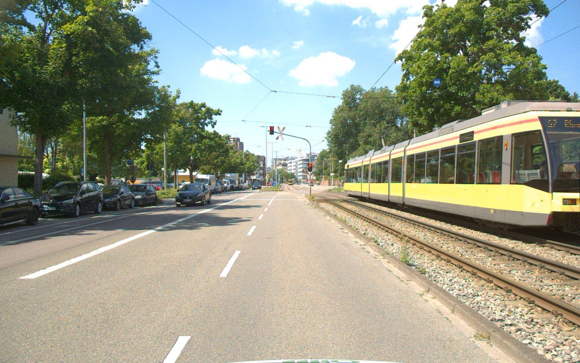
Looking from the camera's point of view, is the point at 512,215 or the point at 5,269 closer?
the point at 5,269

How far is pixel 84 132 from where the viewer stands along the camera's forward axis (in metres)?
35.9

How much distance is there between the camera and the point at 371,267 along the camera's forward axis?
855 centimetres

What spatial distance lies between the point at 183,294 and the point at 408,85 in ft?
128

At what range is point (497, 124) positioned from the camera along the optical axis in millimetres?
13577

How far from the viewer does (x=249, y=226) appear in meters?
16.6

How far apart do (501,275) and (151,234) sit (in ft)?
31.0

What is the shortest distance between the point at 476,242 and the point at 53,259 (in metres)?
9.71

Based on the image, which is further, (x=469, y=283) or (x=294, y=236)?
(x=294, y=236)

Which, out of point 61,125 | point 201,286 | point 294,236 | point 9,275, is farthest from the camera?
point 61,125

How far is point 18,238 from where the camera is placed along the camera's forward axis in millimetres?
14329

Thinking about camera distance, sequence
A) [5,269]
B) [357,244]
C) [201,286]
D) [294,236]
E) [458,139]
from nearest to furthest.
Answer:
1. [201,286]
2. [5,269]
3. [357,244]
4. [294,236]
5. [458,139]

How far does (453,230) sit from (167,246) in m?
9.00

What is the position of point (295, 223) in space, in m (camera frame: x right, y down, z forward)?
(0.03, 1.55, 17.82)

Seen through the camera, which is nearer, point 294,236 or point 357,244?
point 357,244

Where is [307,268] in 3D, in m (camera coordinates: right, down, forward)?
(0.23, 1.50, 8.56)

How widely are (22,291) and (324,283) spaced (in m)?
4.22

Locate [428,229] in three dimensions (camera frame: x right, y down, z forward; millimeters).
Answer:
(4391, 1583, 16027)

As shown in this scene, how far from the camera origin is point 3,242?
1330 centimetres

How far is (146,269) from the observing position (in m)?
8.51

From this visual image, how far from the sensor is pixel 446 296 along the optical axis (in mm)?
6291

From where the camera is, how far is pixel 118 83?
1095 inches

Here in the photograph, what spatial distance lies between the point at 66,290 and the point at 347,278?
410cm
